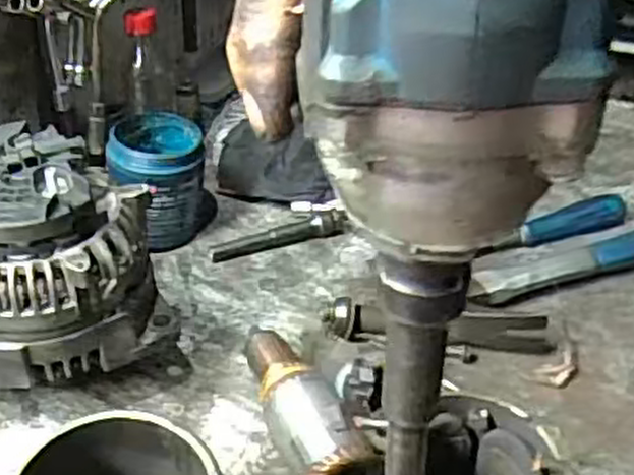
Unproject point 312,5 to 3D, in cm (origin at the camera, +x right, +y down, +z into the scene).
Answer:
(-0.1, -4.7, 16.1)

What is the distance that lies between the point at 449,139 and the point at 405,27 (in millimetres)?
25

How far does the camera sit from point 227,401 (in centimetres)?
60.3

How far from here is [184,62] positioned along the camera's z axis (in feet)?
3.094

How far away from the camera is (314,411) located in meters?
0.528

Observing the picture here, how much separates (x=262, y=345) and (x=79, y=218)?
0.176m

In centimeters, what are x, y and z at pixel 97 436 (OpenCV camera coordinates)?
(-11.9, 10.8, 42.0)

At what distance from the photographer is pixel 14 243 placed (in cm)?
47.9

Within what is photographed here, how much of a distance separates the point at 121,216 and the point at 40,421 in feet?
0.572

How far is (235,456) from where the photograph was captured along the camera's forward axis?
1.842 feet

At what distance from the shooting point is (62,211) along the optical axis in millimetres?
482

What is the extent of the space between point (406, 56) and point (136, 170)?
566 millimetres

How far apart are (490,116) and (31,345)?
424mm

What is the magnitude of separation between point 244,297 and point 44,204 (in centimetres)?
24.8

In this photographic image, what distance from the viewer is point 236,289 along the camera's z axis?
70.3cm

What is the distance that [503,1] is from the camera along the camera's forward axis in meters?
0.146

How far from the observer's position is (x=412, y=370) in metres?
0.228

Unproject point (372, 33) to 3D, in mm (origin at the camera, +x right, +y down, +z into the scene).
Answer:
(10, -39, 152)
